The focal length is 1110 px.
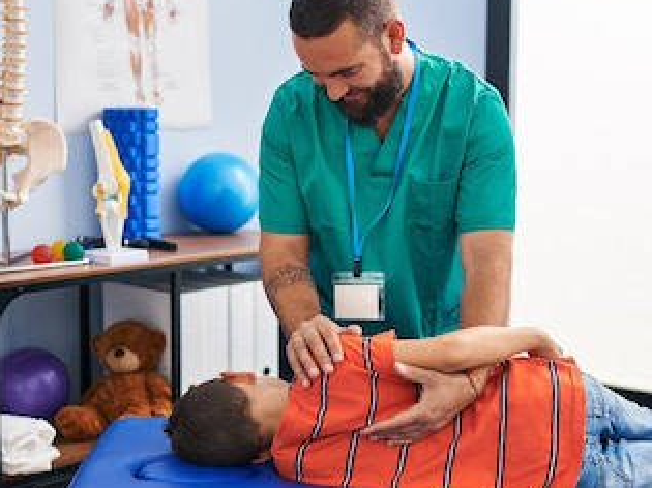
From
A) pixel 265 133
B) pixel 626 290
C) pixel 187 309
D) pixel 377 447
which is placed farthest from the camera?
pixel 626 290

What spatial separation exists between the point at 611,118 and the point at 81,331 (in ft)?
5.04

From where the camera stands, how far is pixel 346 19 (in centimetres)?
166

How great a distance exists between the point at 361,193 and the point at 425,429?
46cm

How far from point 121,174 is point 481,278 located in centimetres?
102

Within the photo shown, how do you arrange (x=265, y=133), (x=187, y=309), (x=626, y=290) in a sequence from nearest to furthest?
(x=265, y=133) → (x=187, y=309) → (x=626, y=290)

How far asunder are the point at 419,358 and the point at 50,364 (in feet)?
3.77

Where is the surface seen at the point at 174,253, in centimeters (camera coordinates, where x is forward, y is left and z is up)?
(252, 35, -2)

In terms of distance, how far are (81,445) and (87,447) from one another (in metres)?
0.02

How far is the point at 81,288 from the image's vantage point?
2699mm

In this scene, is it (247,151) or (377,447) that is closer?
(377,447)

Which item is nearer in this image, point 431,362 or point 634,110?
point 431,362

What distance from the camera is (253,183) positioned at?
295cm

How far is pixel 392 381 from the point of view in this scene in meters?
1.64

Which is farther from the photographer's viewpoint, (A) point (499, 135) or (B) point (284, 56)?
(B) point (284, 56)

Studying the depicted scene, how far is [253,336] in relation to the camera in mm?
2764

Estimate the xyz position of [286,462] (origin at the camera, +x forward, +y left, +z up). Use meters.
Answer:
(1.61, 0.06, -0.32)

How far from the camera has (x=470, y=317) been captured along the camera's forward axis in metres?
1.77

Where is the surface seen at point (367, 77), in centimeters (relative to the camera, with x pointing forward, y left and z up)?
(174, -6, 26)

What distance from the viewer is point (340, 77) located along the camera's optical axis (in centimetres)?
173

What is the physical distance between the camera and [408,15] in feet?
10.8

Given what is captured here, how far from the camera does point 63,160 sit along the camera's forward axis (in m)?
2.29

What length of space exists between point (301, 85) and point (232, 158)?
103cm
